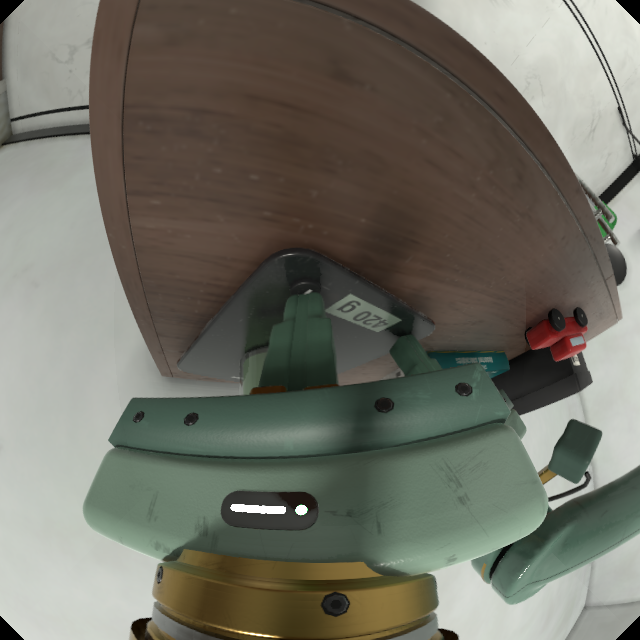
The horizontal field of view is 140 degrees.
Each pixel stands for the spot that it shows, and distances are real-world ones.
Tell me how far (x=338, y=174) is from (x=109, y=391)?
1.329 feet

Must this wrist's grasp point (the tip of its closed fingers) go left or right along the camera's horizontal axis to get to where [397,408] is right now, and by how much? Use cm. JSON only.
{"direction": "right", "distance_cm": 2.5}

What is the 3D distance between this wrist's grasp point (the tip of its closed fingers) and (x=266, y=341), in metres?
0.068

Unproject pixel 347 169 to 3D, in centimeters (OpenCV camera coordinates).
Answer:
(1.2, -6.6, 10.2)

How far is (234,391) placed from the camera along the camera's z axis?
14.78 inches

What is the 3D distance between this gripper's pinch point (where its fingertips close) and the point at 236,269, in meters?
0.050

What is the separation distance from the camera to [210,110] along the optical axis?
7.0 cm

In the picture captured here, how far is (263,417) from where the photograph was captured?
2.37 inches

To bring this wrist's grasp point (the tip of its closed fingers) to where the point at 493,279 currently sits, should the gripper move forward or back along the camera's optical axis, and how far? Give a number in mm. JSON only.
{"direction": "forward", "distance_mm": 33}

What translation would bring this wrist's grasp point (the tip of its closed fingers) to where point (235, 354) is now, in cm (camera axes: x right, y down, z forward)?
(-6.8, 3.7, 7.2)

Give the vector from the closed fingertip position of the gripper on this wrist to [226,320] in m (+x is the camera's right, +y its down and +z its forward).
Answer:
(-0.056, 0.007, 0.019)

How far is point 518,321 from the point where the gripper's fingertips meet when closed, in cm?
29.0

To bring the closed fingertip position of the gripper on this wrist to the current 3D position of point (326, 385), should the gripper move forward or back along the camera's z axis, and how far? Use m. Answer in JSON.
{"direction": "back", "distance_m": 0.070}

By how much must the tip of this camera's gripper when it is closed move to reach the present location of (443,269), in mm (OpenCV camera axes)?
(96, -29, 19)

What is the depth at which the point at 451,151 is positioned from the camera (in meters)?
0.092

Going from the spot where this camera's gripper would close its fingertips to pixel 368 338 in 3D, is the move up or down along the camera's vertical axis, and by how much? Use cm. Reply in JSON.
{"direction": "down", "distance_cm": 2.2}

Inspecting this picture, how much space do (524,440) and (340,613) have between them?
36.81 inches

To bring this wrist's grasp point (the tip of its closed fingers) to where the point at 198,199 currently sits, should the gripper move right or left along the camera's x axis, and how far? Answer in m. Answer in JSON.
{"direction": "left", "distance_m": 0.050}

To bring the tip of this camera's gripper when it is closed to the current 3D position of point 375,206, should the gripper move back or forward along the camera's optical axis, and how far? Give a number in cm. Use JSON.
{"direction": "back", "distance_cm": 3.1}

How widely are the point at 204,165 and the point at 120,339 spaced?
0.371 meters
